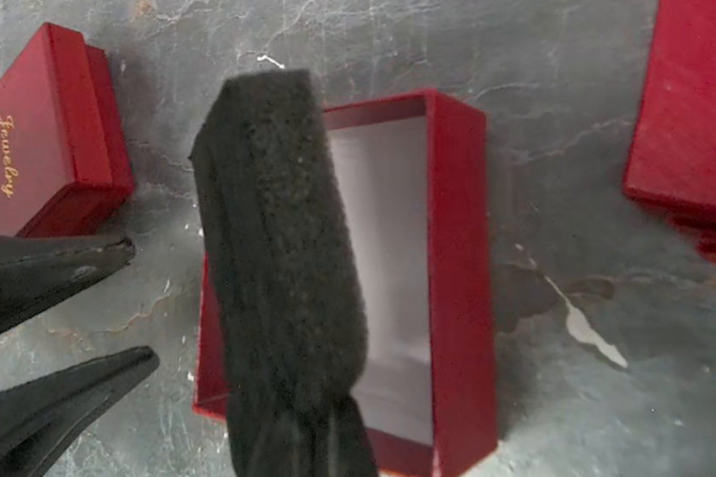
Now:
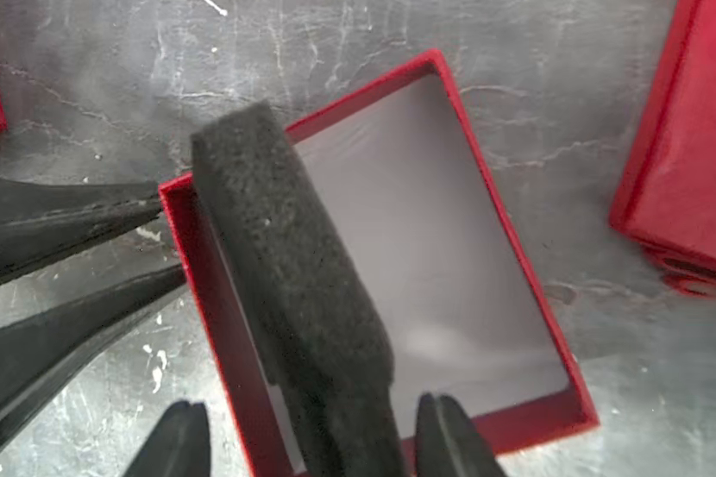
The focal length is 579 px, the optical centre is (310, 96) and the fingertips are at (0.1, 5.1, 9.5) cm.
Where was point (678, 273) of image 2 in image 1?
[704, 241]
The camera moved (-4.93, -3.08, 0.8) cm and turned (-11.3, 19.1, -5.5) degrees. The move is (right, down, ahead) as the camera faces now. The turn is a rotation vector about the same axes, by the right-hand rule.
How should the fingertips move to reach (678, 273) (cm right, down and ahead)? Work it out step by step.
Match in image 1: (704, 241)
Lens distortion: small
With the camera's turn undone = (704, 241) rotated by (11.3, -19.1, 5.5) degrees = (452, 134)
Disparity in x = 452 - 678 = -226 px
Pixels from centre = 452 - 310 = 142 px
Depth = (focal length * move right - pixels from centre * move ahead) / disparity = (579 * (-4.93) - 142 * 0.8) / (-226) = (-2854.47 - 113.6) / (-226) = -2968.07 / (-226) = 13.1 cm
Right of the camera: about 8.4 cm
Down from the camera: about 3.7 cm
From the fingertips = (right, down, depth) - fingertips = (8.4, 3.7, 13.1) - (0.1, 5.1, 9.5) = (8.3, -1.4, 3.6) cm
Would closing now pinch that exact spot? no
